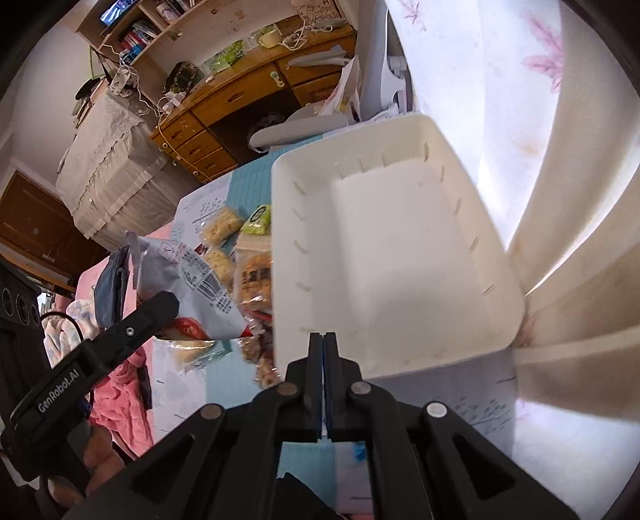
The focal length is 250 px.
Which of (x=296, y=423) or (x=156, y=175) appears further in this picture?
(x=156, y=175)

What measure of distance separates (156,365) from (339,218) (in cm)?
49.2

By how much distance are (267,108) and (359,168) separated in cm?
141.5

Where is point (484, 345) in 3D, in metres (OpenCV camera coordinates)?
(0.190, 0.080, 0.230)

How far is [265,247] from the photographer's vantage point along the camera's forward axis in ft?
1.274

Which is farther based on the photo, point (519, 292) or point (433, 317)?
point (433, 317)

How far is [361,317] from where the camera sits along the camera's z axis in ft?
1.008

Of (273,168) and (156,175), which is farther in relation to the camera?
(156,175)

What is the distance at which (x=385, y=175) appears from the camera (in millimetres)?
363

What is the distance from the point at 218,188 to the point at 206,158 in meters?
0.934

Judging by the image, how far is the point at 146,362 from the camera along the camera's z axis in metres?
0.652

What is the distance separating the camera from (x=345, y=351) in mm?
300

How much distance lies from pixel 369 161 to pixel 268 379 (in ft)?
1.160

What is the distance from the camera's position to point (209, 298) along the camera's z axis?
0.154 metres

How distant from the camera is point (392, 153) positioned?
0.344 m

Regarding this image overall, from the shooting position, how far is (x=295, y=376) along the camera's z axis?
3.59 inches

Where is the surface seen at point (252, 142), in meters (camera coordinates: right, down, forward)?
(-0.165, -0.321, 0.509)
